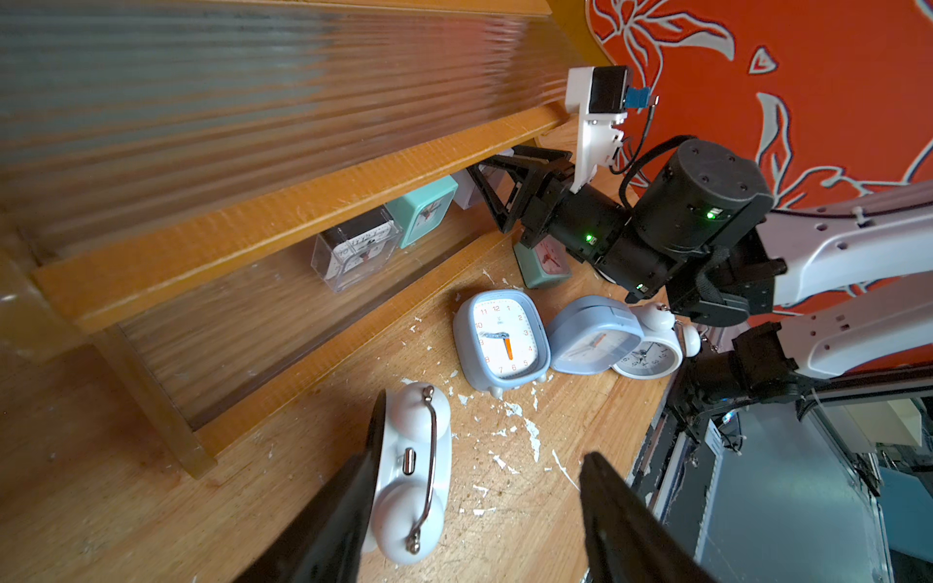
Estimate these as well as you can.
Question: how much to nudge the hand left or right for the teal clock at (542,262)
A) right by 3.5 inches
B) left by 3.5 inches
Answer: A)

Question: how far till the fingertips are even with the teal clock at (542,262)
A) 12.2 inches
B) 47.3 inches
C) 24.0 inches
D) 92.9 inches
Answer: A)

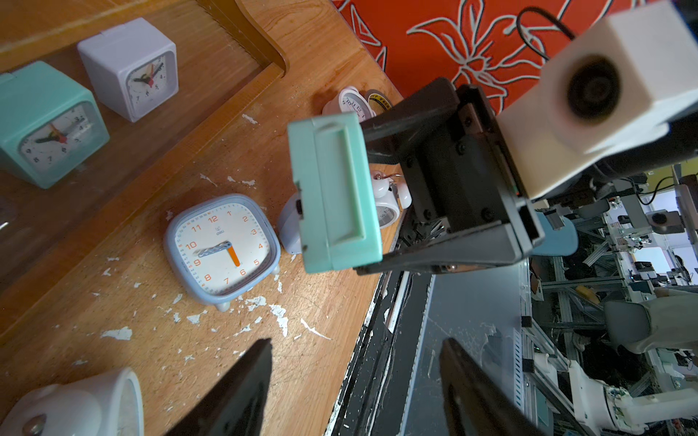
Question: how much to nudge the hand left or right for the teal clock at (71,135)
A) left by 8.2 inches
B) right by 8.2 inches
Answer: A)

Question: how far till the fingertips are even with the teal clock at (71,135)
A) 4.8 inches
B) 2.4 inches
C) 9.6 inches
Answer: A)

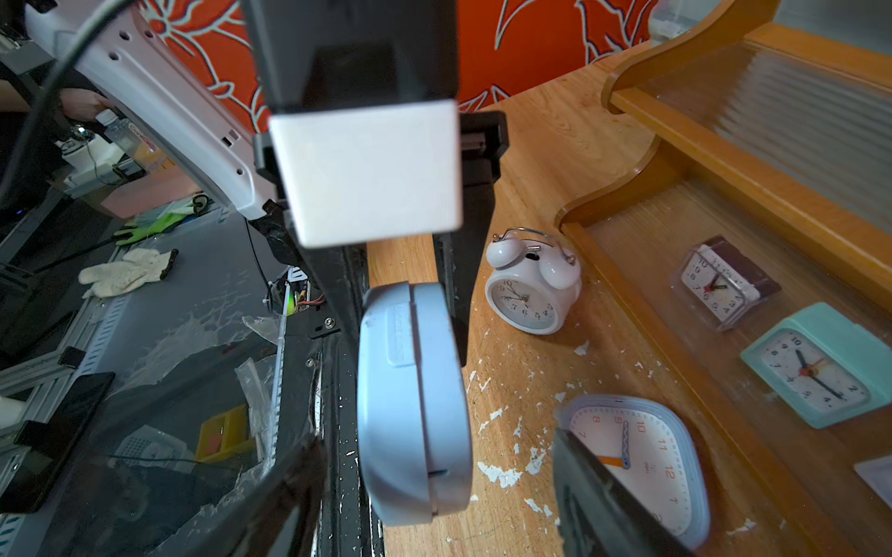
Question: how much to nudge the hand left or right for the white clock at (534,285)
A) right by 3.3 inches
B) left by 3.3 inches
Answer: A)

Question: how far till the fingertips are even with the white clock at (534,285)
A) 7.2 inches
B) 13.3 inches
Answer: A)

